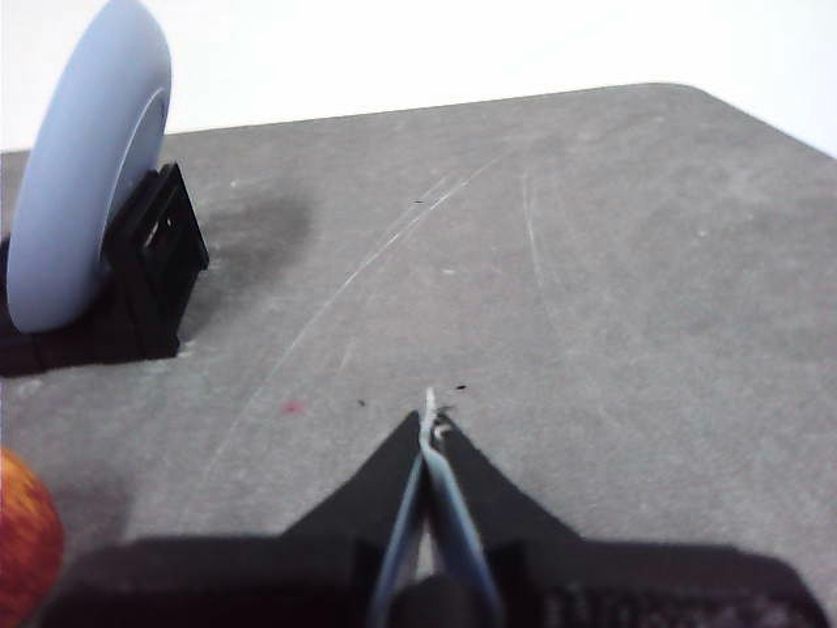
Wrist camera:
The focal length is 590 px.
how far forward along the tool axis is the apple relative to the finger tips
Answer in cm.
5.5 centimetres.
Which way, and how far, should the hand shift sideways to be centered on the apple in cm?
Left 14.3 centimetres.
